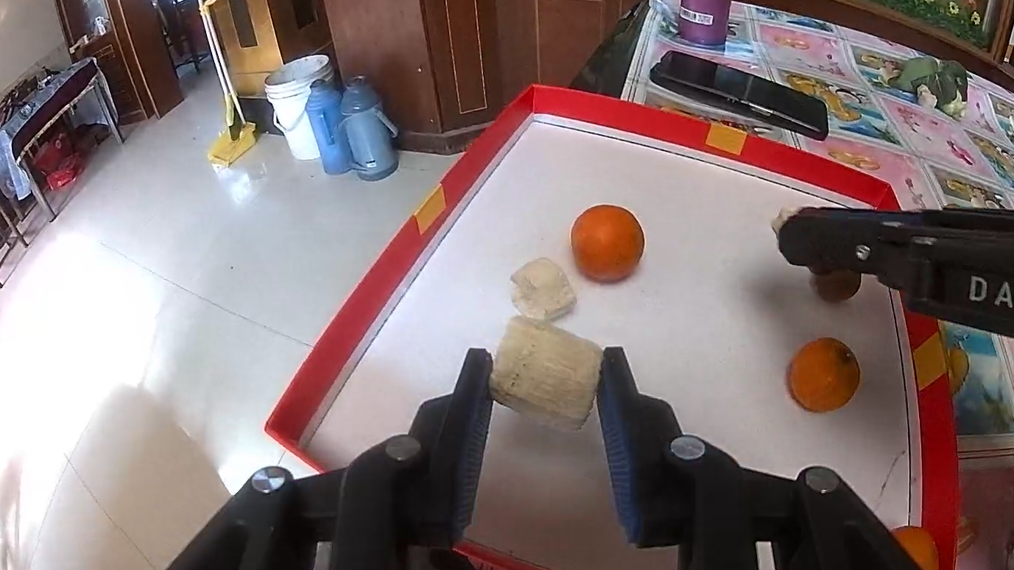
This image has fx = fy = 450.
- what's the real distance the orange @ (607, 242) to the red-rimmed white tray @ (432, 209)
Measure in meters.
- 0.084 m
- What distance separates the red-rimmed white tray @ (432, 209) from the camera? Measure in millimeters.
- 212 mm
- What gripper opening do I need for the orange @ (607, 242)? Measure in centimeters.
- 3.3 cm
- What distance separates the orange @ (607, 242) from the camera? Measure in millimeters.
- 189 mm
